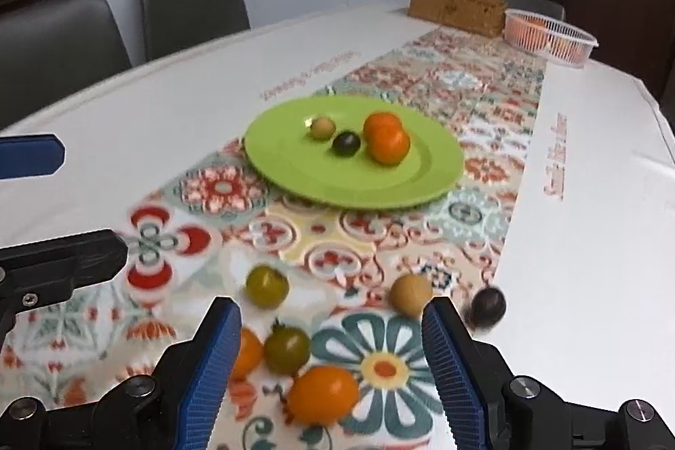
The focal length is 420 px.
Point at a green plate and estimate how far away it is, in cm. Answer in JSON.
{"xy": [282, 153], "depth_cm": 41.2}
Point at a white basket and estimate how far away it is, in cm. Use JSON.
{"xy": [534, 33], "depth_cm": 86.8}
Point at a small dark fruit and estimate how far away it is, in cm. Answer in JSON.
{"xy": [346, 144], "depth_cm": 41.4}
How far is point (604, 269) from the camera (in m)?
0.317
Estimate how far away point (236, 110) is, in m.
0.507
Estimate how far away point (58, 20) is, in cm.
76.6
